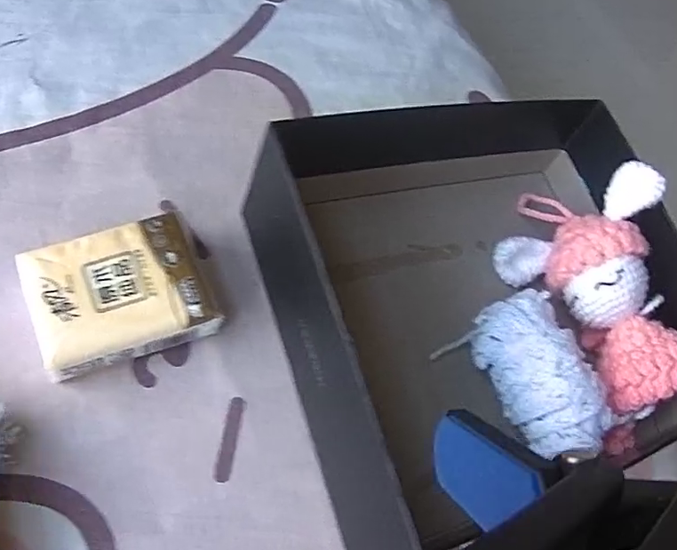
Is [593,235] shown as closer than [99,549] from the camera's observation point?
No

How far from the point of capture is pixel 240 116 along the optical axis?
0.352 m

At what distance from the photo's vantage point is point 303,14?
15.99 inches

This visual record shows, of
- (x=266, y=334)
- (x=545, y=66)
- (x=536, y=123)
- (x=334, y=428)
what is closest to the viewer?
(x=334, y=428)

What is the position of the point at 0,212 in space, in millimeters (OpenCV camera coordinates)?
(-161, -30, 289)

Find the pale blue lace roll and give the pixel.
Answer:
(538, 378)

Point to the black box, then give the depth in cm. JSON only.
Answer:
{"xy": [307, 325], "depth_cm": 26.2}

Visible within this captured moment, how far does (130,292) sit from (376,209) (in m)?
0.138

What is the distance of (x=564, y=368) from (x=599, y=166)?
13.1cm

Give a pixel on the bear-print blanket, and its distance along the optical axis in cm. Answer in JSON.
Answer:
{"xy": [59, 14], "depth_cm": 35.7}

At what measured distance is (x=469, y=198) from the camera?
1.194ft

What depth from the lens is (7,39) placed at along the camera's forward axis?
1.112 feet

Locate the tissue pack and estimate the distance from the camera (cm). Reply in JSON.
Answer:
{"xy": [118, 296], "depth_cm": 26.1}

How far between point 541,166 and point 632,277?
0.351 ft

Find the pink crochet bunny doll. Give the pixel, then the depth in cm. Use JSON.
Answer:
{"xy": [623, 307], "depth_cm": 30.6}

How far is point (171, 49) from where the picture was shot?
1.193 feet

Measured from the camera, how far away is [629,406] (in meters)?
0.295

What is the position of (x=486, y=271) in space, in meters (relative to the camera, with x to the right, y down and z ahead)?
(0.079, -0.002, 0.347)

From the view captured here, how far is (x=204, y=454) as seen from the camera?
0.878 ft

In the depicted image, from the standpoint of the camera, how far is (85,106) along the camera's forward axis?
1.083ft

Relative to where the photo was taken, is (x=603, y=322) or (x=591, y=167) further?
(x=591, y=167)

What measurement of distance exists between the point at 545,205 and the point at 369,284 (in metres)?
0.129
